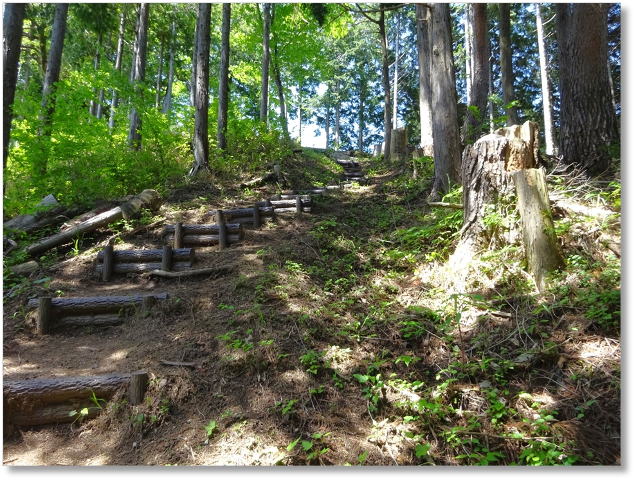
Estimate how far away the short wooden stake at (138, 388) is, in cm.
264.8
